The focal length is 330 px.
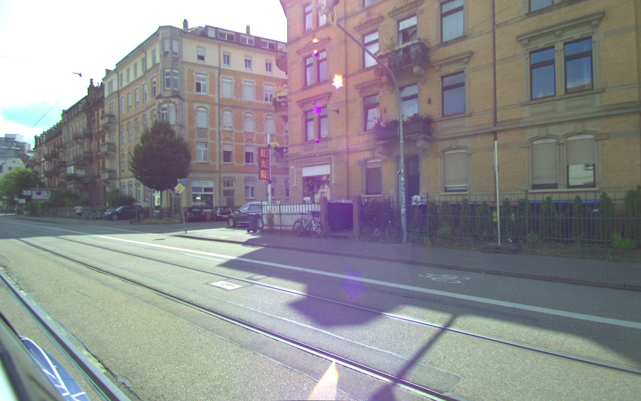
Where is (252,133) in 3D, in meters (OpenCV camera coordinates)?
(-7.53, -7.69, 40.10)

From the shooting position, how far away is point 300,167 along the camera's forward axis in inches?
887

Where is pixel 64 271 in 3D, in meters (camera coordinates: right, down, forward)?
(-5.82, 1.63, 7.71)

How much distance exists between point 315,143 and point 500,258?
15.1 m

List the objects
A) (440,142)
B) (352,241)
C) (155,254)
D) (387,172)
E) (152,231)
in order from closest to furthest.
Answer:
(155,254) < (352,241) < (440,142) < (387,172) < (152,231)

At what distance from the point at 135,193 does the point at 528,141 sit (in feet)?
139

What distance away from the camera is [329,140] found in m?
20.9

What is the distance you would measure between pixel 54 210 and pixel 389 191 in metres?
46.6

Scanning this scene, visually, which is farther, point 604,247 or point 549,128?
point 549,128

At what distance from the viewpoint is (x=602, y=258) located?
25.4 ft

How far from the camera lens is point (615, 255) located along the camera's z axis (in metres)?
7.71

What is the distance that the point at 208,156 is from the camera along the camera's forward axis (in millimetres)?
37659

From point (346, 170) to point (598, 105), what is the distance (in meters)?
11.8

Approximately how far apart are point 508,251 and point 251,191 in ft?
113

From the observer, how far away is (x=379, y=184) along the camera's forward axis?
19047mm

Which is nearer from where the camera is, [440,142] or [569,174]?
[569,174]

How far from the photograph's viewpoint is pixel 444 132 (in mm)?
16329

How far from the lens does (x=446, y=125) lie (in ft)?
53.5

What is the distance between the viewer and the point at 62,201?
44220 mm

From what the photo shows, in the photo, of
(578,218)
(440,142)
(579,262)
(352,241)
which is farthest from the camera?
(440,142)

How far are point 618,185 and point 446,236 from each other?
24.1ft

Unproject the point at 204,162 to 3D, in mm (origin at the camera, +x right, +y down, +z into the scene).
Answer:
(-12591, -4070, 37650)

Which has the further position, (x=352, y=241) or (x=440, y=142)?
(x=440, y=142)
